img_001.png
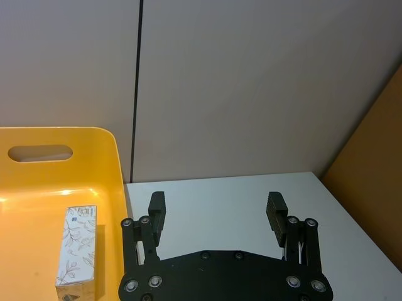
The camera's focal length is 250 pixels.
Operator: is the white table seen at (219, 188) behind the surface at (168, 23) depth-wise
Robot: Yes
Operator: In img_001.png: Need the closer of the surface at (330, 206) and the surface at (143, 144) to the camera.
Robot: Between the surface at (330, 206) and the surface at (143, 144), the one that comes first in depth is the surface at (143, 144).
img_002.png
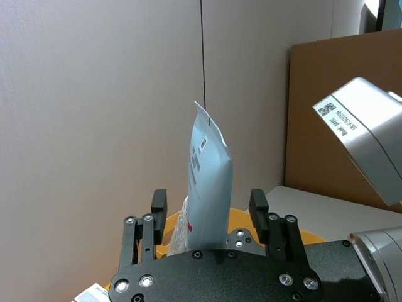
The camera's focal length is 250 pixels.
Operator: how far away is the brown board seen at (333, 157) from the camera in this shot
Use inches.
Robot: The camera sees the brown board seen at (333, 157) at a depth of 32.4 in.
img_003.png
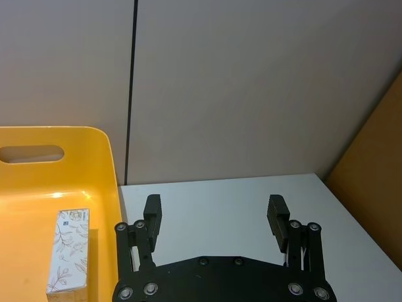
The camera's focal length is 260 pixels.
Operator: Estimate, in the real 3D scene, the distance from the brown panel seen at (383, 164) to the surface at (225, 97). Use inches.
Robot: A straight line from the brown panel seen at (383, 164) to the surface at (225, 97) would be 12.6 in long.
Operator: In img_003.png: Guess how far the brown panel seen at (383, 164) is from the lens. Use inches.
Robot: The distance between the lens and the brown panel seen at (383, 164) is 18.3 in.
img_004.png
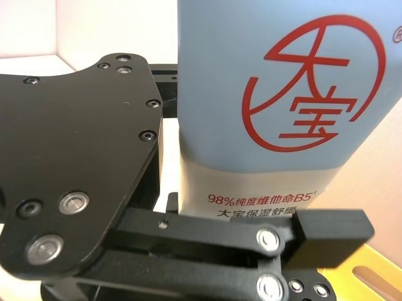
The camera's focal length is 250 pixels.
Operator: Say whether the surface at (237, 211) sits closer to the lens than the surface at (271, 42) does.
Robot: No
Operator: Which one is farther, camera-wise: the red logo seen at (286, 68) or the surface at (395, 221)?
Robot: Ranking the red logo seen at (286, 68) and the surface at (395, 221) by depth, the farther comes out as the surface at (395, 221).
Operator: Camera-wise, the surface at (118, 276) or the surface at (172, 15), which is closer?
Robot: Out of the surface at (118, 276) and the surface at (172, 15), closest to the camera is the surface at (118, 276).
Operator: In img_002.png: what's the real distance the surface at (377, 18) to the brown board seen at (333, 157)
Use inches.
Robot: The straight-line distance between the surface at (377, 18) and the brown board seen at (333, 157) is 73.4 in.
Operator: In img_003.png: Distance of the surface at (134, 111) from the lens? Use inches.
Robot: The distance from the camera to the surface at (134, 111) is 14.3 in.
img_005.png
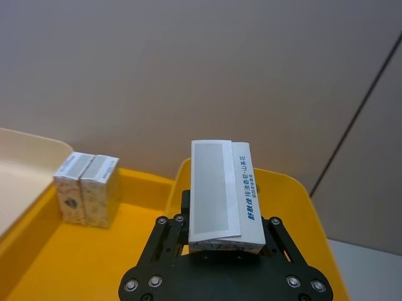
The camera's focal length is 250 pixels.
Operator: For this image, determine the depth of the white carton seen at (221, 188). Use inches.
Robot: Looking through the camera, the white carton seen at (221, 188) is about 5.2 in away.
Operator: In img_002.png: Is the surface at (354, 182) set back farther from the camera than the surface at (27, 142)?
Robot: Yes
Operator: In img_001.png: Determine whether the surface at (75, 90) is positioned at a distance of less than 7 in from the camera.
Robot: No
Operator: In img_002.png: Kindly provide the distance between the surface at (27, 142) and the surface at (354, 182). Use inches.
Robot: Between the surface at (27, 142) and the surface at (354, 182), the distance is 34.5 in.
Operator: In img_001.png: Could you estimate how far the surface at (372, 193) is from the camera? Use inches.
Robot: The distance from the camera to the surface at (372, 193) is 18.7 in.
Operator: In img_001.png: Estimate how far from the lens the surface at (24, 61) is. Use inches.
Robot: The scene depth at the surface at (24, 61) is 11.0 in.
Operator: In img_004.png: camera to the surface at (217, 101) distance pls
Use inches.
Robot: The depth of the surface at (217, 101) is 3.6 in.
